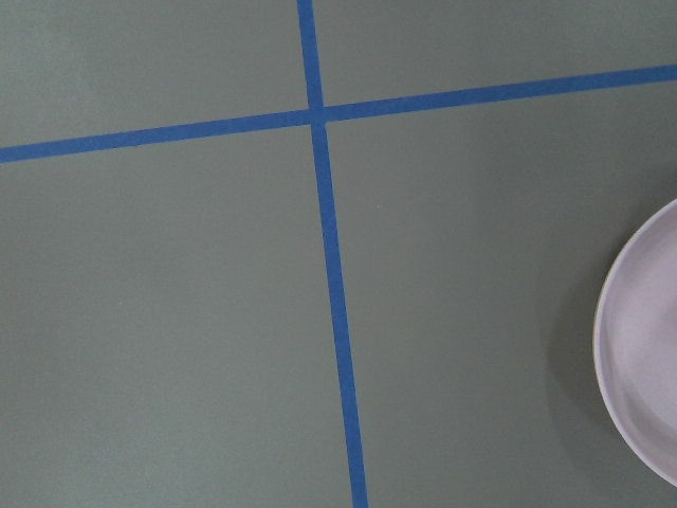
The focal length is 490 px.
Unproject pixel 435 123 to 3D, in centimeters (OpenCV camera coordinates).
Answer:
(6.3, -8.7, 32.2)

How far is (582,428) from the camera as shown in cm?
32.2

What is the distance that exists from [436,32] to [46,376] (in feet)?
1.152

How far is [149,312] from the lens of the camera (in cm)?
33.4

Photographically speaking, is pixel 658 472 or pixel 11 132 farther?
pixel 11 132

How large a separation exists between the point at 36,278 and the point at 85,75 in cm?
14.2

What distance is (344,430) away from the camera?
1.082ft

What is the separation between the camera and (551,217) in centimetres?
31.9

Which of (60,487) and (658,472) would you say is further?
(60,487)

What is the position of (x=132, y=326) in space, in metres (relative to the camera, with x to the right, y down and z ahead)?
(-0.140, 0.048, 0.334)

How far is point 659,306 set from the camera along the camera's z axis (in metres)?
0.311

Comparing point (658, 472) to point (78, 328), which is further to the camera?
point (78, 328)

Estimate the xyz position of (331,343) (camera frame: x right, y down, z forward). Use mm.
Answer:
(-5, 58, 328)

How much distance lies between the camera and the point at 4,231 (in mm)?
336

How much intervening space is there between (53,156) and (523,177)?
1.033ft

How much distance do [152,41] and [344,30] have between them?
128 mm

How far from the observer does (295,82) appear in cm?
32.5

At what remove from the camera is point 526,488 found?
32.5 cm

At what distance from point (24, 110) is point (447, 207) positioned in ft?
0.962

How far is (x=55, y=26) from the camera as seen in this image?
13.01 inches

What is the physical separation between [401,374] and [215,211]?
0.165m
